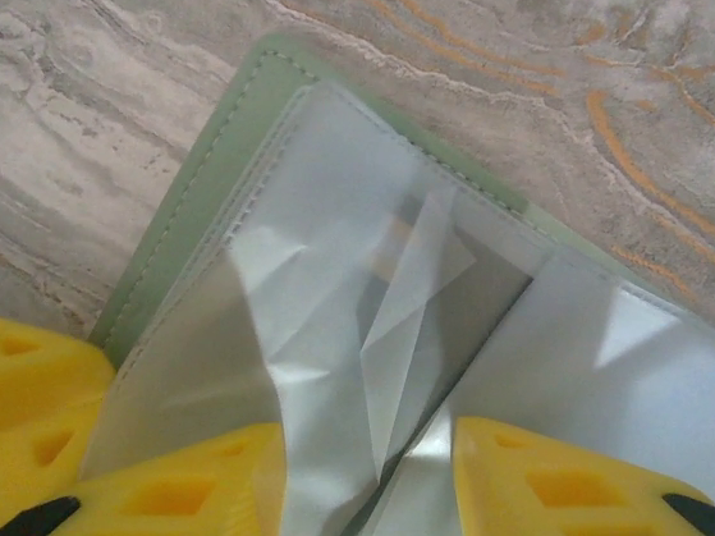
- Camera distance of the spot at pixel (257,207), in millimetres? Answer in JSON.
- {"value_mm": 95}
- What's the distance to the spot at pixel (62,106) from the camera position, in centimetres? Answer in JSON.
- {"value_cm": 10.3}
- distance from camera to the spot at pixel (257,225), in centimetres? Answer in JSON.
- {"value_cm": 9.5}
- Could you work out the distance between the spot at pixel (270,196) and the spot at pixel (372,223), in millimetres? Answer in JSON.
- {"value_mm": 20}
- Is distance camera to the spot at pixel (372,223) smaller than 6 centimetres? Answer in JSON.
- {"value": false}
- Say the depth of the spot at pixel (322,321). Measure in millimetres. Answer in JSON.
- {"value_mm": 94}
